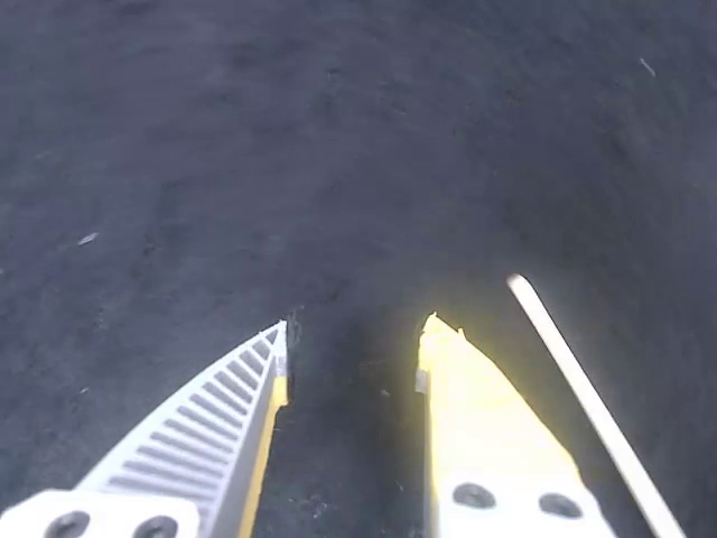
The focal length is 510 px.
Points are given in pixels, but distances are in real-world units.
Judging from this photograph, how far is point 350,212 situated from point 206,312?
5.2cm

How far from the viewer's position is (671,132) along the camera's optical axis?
0.555 ft

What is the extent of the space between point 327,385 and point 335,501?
0.117ft

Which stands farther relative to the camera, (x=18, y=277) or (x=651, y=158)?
(x=651, y=158)

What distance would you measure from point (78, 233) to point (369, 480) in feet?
0.367

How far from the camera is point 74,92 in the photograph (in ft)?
0.465

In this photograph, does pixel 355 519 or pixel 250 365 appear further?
pixel 355 519

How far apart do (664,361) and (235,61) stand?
0.167 meters

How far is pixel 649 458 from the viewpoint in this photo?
172 mm

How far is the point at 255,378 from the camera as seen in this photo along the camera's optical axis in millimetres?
106

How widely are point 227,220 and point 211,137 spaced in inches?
0.95

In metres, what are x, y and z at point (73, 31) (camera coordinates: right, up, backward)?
(-0.075, 0.064, -0.141)

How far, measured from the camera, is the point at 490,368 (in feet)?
0.361

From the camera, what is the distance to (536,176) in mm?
163

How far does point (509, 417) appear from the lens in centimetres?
9.4

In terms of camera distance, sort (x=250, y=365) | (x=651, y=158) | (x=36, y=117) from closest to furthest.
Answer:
(x=250, y=365) < (x=36, y=117) < (x=651, y=158)

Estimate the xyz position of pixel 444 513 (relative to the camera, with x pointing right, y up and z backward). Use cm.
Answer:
(1.4, -3.6, -7.2)

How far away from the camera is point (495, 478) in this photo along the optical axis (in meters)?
0.079

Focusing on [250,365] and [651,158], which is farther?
[651,158]

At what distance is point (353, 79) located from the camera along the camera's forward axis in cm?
15.3

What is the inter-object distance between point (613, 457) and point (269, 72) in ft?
0.541

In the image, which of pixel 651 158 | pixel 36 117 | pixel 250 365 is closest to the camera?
pixel 250 365

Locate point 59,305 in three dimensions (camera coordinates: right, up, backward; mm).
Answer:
(-80, -12, -143)
